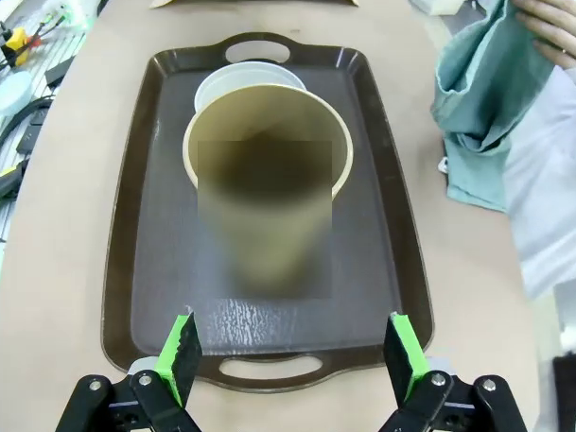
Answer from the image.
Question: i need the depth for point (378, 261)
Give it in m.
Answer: 0.319 metres

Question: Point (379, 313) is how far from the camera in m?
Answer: 0.299 metres

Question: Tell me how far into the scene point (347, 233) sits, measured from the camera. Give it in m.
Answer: 0.329 metres

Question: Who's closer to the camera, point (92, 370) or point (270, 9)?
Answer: Point (92, 370)

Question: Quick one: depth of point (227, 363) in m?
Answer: 0.270 metres

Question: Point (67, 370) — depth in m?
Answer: 0.253 metres

